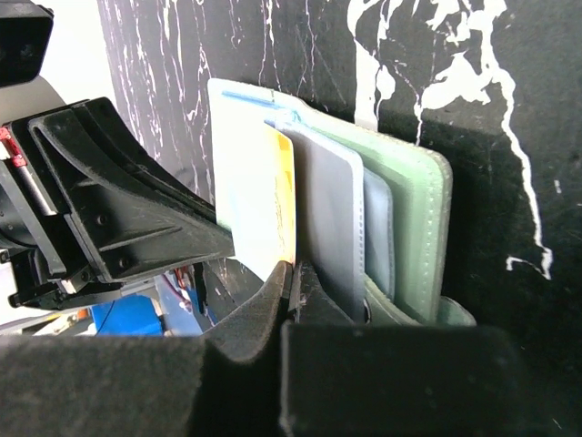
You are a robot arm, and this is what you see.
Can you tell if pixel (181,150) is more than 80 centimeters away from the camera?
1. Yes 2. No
2
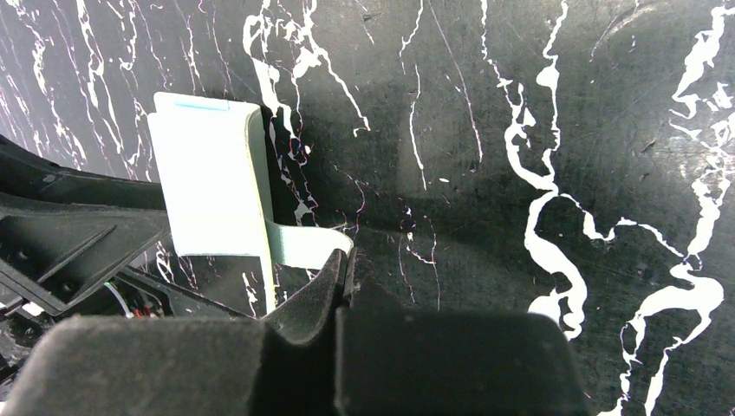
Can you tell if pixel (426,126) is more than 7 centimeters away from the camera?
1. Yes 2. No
1
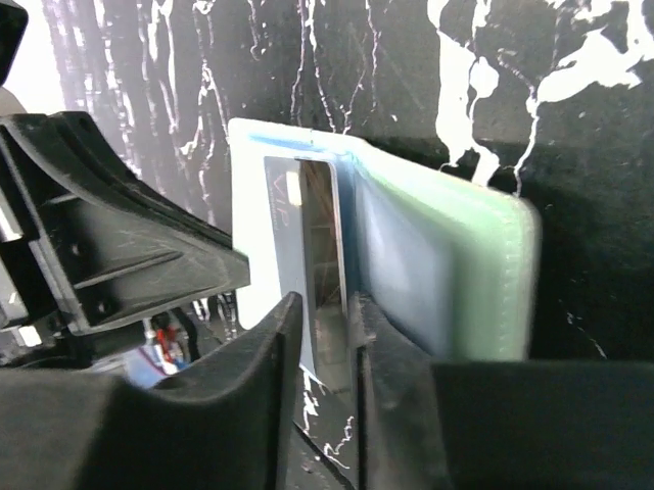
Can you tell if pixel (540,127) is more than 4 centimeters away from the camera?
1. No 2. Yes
2
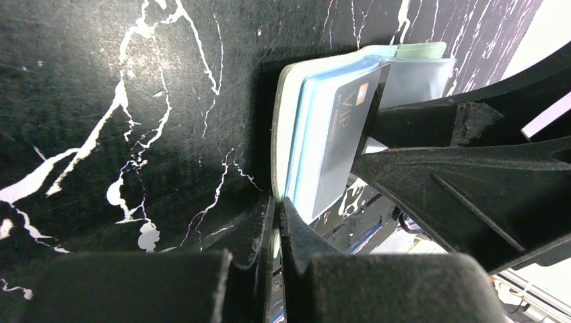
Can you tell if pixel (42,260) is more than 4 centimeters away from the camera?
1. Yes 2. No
1
